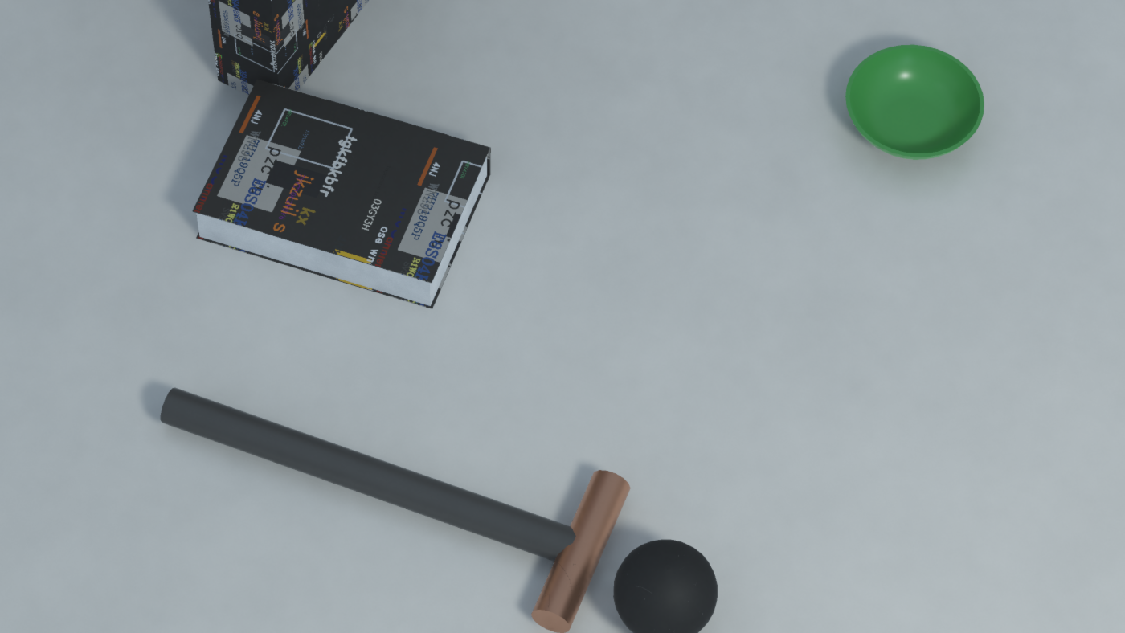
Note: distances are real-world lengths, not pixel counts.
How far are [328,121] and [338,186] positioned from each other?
0.183 feet

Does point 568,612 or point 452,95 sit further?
point 452,95

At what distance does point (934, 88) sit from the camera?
224.6cm

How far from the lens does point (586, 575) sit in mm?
2016

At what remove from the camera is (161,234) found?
2175 mm

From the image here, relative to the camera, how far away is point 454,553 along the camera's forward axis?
6.716 feet

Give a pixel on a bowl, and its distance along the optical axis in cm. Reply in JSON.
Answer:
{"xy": [914, 101], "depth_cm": 224.3}

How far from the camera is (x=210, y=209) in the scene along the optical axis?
2.146 metres

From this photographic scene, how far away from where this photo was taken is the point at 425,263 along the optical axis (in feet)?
6.975

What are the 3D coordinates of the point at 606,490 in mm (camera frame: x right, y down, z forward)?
(29, 113, 2044)

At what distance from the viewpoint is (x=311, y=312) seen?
84.37 inches

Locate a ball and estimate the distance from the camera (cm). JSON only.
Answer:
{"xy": [665, 589], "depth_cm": 196.5}

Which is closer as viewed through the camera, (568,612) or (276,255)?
(568,612)

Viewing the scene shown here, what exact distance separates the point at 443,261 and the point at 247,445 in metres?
0.193

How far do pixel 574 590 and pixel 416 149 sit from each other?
0.354m

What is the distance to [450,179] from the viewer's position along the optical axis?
2163 mm

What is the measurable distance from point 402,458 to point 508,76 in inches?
12.71

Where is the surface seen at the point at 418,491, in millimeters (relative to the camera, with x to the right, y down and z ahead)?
(-94, 114, 2043)
